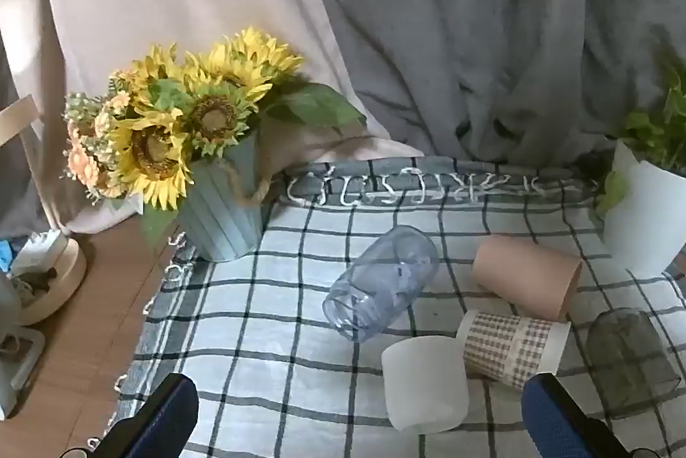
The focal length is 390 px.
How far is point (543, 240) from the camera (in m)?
0.469
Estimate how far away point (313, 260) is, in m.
0.474
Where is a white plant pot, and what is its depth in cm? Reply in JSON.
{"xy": [653, 221], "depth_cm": 35.4}
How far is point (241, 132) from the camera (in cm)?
32.0
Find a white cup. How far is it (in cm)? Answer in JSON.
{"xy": [422, 371], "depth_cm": 27.9}
